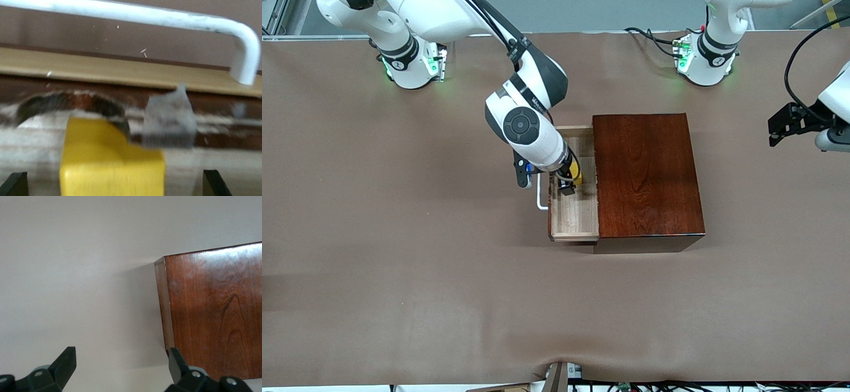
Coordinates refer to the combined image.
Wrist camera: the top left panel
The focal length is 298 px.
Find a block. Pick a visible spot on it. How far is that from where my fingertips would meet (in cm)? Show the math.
Where the fingertips would meet: pixel (116, 176), depth: about 16.4 cm
Block: pixel (112, 191), depth: about 13.4 cm
Forward = object depth - fingertip depth = 13.4 - 16.4 = -3.0 cm
Right of the fingertips: about 0.0 cm
Down from the fingertips: about -0.4 cm
Straight-line distance = sqrt(forward^2 + right^2 + down^2) = sqrt((-3.0)^2 + 0.0^2 + (-0.4)^2) = 3.0 cm
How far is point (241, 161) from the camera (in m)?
0.193
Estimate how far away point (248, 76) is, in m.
0.136
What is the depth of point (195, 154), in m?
0.184
